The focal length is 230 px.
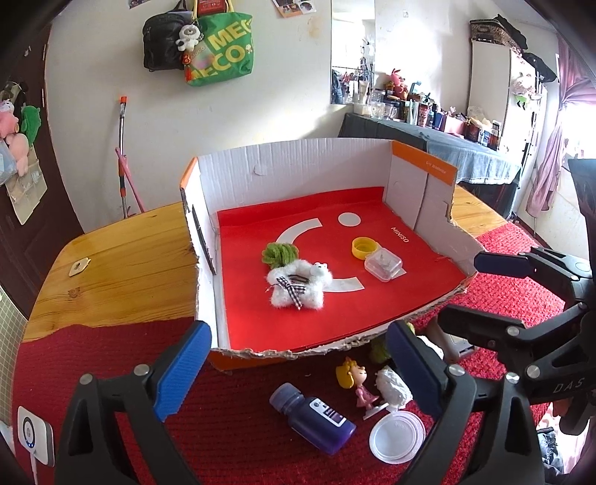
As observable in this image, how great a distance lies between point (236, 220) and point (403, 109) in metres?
1.34

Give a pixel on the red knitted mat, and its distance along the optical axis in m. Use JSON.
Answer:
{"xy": [242, 448], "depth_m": 0.116}

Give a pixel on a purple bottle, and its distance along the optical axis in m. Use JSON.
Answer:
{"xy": [312, 417], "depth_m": 0.116}

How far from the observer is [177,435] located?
0.378 feet

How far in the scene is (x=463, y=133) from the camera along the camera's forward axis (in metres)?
1.08

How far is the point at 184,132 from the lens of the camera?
0.97 meters

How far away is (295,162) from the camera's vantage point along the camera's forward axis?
0.929 feet

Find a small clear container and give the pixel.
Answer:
(383, 264)

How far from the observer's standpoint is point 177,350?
0.08 meters

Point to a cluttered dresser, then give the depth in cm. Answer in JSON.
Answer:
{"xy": [428, 122], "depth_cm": 106.4}

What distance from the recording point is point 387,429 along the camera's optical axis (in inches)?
4.73

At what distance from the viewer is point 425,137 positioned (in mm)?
747

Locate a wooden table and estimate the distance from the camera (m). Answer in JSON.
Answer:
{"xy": [111, 261], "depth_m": 0.270}

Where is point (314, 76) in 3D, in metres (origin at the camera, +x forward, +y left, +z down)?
(0.964, -0.093, -1.003)

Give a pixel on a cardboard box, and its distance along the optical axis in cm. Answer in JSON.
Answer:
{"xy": [298, 156], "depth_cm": 28.0}

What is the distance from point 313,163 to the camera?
0.955ft

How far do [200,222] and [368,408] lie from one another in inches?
8.59

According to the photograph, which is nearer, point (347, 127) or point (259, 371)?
point (259, 371)

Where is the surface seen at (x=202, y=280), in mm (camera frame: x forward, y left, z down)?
(176, 78, 18)

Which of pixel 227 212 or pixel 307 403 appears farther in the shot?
pixel 227 212

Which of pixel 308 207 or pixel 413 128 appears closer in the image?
pixel 308 207

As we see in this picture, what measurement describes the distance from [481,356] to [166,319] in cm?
31.8

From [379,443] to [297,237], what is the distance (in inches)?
9.43
